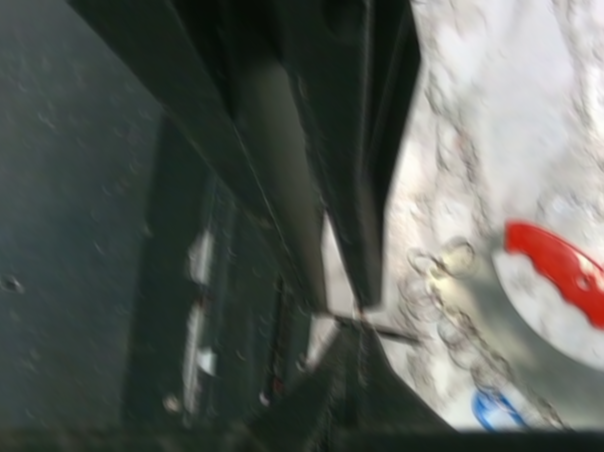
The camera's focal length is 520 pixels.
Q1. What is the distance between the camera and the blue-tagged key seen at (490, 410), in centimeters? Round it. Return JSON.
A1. {"answer_cm": 33}

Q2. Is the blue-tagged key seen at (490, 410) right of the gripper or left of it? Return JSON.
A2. {"answer": "right"}

